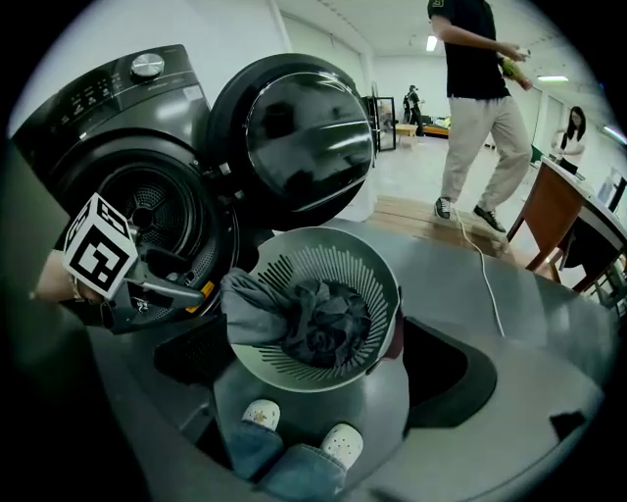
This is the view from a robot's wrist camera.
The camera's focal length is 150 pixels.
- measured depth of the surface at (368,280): 35.4 centimeters
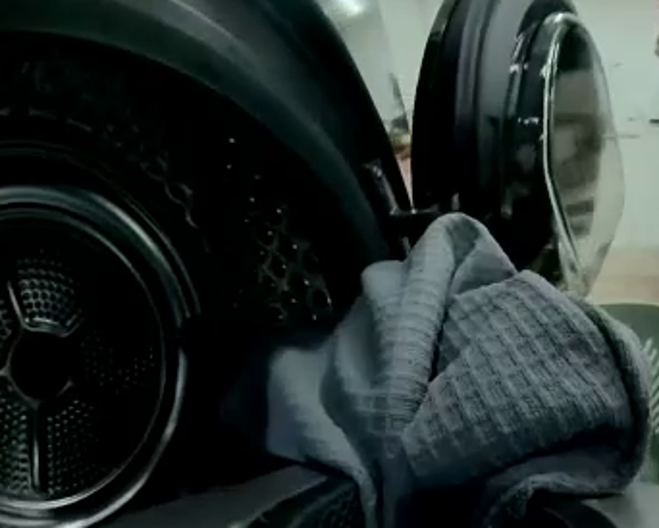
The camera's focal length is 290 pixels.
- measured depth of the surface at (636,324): 23.7 centimeters
